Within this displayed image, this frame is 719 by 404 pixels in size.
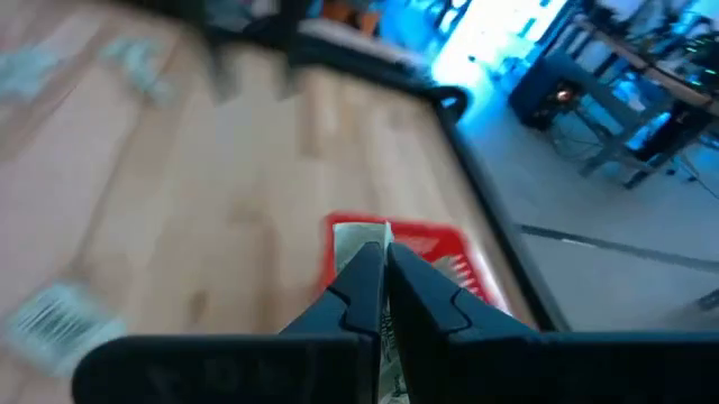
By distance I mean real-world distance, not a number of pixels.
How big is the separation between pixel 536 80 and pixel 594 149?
0.788 metres

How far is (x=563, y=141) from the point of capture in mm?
3234

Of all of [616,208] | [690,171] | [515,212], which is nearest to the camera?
[515,212]

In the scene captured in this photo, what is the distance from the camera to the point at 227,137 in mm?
335

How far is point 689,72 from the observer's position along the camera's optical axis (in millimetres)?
2817

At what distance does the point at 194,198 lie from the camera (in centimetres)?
27.5

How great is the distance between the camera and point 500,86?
12.035 feet

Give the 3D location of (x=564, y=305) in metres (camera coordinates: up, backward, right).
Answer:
(-0.487, -1.682, 0.963)

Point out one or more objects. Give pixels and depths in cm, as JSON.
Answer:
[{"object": "sachet", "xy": [367, 235], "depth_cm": 11.1}]

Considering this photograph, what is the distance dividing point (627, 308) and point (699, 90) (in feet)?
6.300

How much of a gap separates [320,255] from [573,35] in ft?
14.182

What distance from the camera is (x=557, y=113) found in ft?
10.543

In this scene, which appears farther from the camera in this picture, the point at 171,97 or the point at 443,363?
the point at 171,97

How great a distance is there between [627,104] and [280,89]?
3.410 meters

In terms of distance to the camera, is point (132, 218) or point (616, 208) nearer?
point (132, 218)

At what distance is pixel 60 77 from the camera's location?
0.305m

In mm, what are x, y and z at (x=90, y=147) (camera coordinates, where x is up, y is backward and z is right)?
(40, -269, -198)

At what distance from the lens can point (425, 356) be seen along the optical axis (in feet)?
0.231
